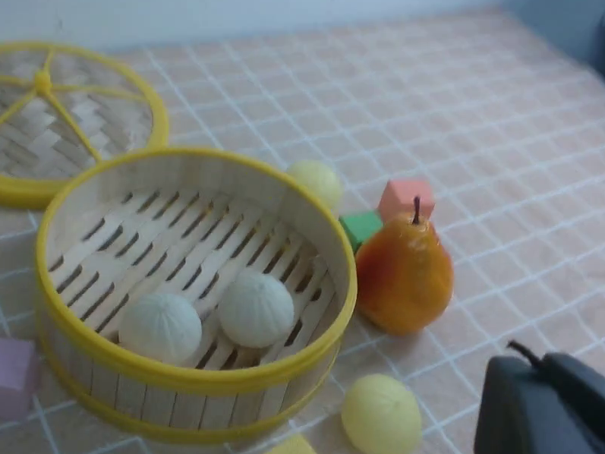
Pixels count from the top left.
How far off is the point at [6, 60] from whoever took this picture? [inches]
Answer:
About 24.9 in.
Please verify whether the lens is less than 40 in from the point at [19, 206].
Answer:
Yes.
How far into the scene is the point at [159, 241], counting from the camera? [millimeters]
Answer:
About 506 mm.
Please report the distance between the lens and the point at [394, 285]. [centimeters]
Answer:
About 49.8 cm.
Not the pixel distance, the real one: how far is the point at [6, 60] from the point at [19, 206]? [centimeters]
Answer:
About 18.0 cm.
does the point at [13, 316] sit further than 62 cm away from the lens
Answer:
No.
